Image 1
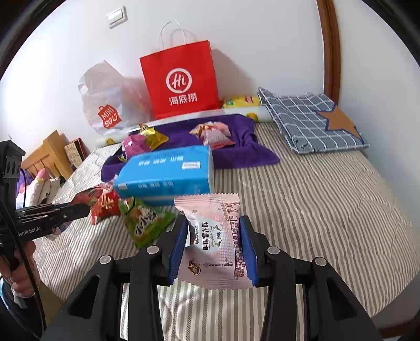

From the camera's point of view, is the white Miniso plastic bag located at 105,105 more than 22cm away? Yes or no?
Yes.
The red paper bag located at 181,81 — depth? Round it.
Around 43cm.
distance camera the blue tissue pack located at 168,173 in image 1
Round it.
Looks like 22cm.
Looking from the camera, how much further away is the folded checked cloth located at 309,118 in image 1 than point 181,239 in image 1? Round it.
The folded checked cloth located at 309,118 in image 1 is 28cm farther back.
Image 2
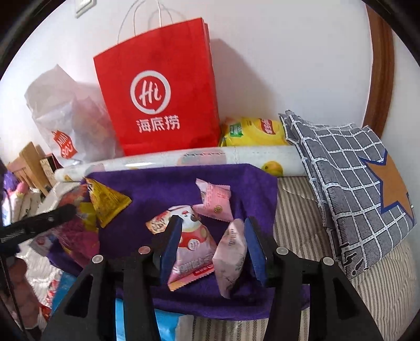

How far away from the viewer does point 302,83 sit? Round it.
The depth is 29cm.
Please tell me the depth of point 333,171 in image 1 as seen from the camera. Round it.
Close to 25cm.
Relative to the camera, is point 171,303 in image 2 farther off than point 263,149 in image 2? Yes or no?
No.
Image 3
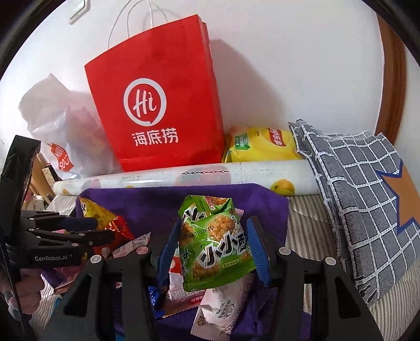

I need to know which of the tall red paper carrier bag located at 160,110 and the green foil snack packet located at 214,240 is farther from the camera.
My answer is the tall red paper carrier bag.
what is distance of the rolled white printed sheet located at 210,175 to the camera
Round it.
Somewhere near 24cm.
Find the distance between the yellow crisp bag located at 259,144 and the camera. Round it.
It's roughly 28cm from the lens.
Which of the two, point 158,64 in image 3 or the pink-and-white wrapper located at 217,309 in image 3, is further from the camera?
The farther one is point 158,64 in image 3.
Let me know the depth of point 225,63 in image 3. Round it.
Roughly 26cm from the viewpoint.
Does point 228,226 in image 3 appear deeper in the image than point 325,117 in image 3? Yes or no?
No.
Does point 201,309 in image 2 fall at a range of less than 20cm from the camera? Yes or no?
Yes.
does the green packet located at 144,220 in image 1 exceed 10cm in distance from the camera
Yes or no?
Yes.
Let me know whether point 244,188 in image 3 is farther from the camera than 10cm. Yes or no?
Yes.
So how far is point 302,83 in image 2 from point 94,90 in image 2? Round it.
53cm
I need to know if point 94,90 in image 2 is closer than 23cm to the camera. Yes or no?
No.
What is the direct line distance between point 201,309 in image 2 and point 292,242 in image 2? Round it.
It comes to 14cm.
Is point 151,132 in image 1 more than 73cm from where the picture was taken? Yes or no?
No.
